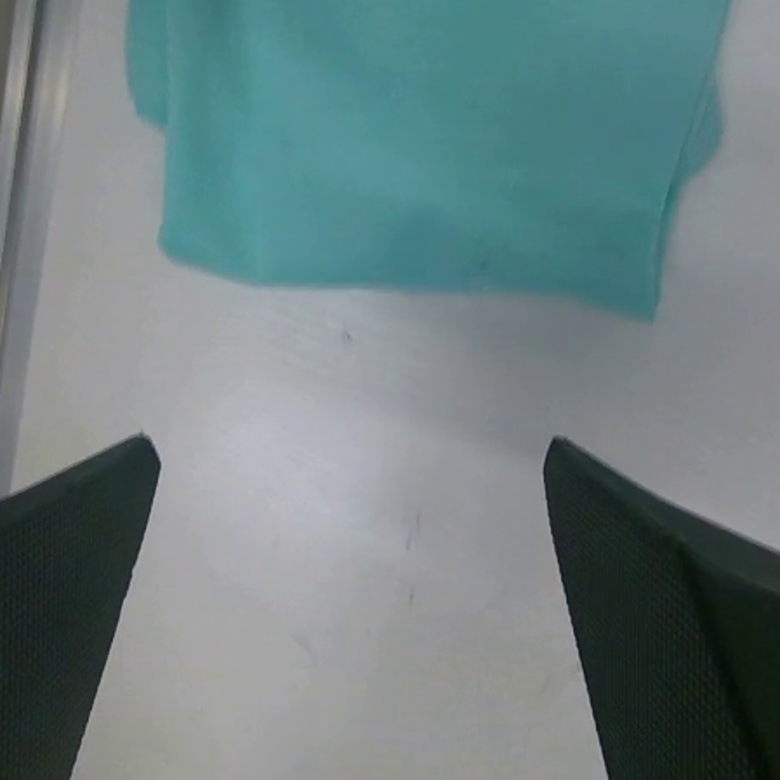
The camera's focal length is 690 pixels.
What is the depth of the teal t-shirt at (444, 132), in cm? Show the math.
Real span ≈ 22.1 cm
Endpoints: (164, 132), (718, 132)
Apparent span = 718 − 164 = 554 px
Distance from the camera = focal length × real span ÷ apparent span = 690 × 22.1 ÷ 554 = 27.5 cm
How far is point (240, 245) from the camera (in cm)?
29.9
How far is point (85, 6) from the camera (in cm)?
29.6
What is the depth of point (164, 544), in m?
0.366
